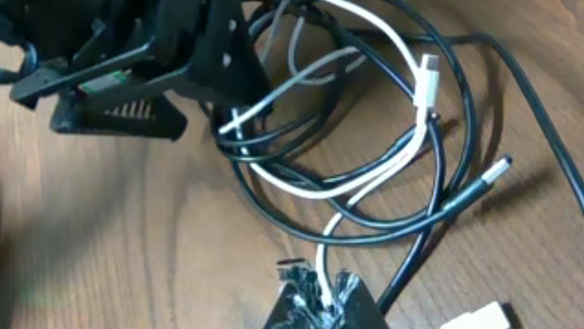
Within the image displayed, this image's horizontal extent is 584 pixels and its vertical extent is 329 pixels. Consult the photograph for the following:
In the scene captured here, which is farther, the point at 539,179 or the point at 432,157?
the point at 432,157

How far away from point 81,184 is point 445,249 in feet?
0.883

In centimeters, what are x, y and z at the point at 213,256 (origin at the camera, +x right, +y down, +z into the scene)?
(-4.2, 4.9, 33.2)

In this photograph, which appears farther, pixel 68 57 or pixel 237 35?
pixel 237 35

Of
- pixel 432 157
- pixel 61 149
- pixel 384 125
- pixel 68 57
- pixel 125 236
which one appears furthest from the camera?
pixel 61 149

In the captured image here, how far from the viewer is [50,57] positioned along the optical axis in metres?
0.255

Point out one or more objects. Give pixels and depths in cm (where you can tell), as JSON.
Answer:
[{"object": "white cable", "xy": [322, 274]}, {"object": "white plug", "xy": [474, 326], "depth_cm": 24.2}]

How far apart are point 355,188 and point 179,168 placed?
12.9 cm

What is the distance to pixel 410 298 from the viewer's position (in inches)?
10.34

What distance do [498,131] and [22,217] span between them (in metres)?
0.341

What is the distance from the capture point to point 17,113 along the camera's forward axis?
0.524 m

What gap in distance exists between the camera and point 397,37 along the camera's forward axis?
1.049 ft

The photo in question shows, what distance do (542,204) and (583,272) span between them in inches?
1.29

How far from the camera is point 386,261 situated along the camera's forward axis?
0.277m

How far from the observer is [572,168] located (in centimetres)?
24.9

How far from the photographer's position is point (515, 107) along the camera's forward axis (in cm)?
27.9

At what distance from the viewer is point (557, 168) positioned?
255 mm

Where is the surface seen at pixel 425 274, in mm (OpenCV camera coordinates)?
(59, 48, 264)
